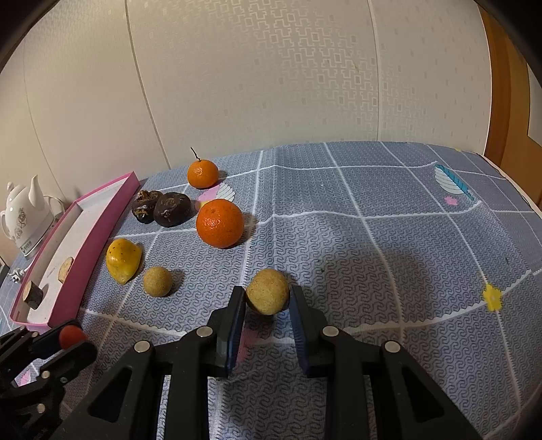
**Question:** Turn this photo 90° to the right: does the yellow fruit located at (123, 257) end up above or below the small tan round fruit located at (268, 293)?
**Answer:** Above

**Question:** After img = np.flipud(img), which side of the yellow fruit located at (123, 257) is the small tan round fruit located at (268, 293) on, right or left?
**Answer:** Right

